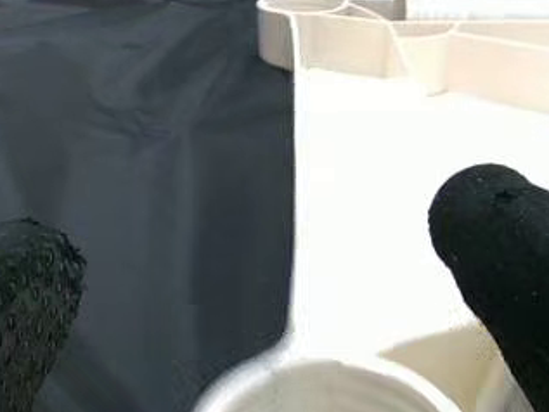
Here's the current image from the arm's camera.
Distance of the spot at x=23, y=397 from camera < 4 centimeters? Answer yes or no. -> no
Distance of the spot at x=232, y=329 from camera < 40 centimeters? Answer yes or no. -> yes
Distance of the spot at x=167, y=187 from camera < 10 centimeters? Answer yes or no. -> no
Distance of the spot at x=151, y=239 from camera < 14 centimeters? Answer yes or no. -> no
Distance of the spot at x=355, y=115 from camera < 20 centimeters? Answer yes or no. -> no
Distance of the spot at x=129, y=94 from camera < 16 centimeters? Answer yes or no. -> no
